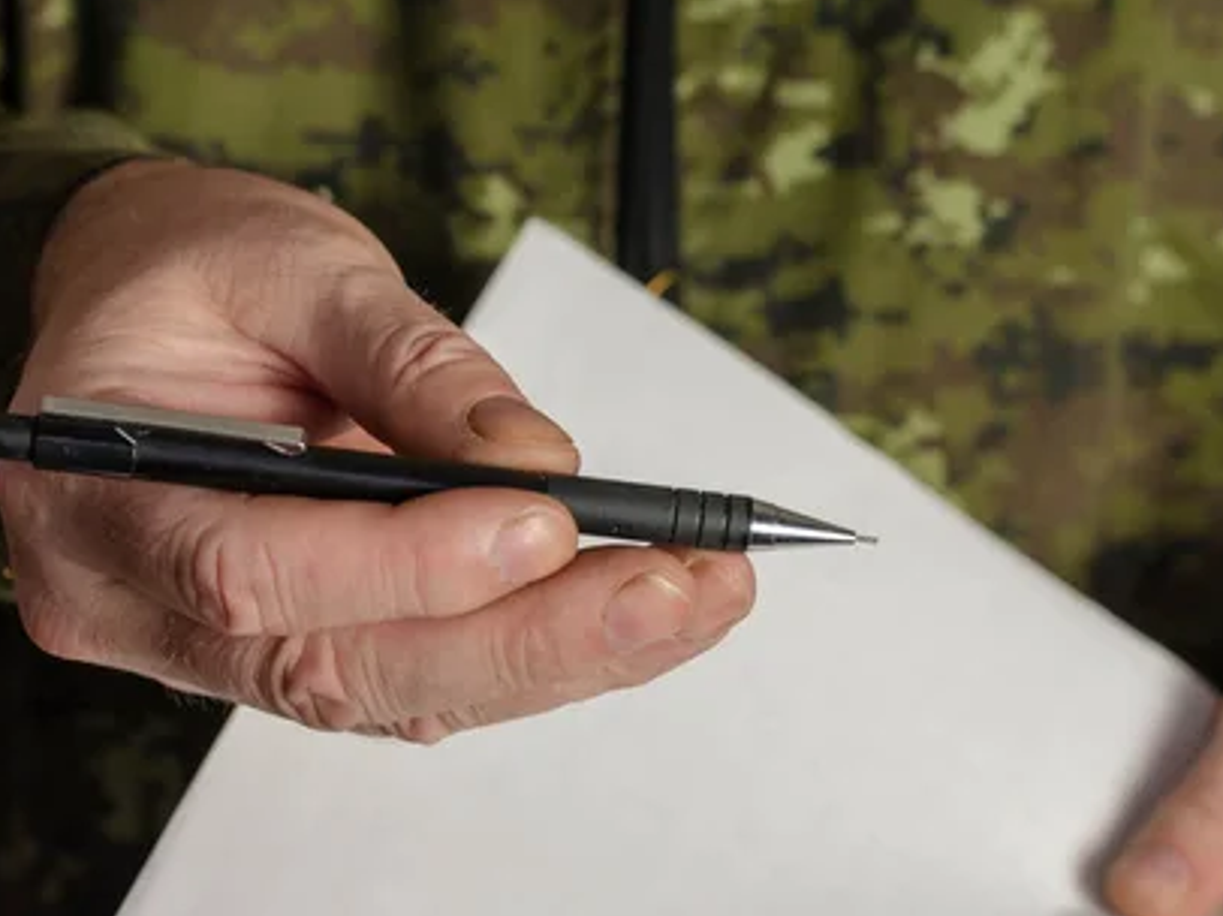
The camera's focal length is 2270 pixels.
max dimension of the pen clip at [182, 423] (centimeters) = 4.0
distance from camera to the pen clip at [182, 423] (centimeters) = 35.0
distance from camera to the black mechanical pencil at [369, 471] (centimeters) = 34.9
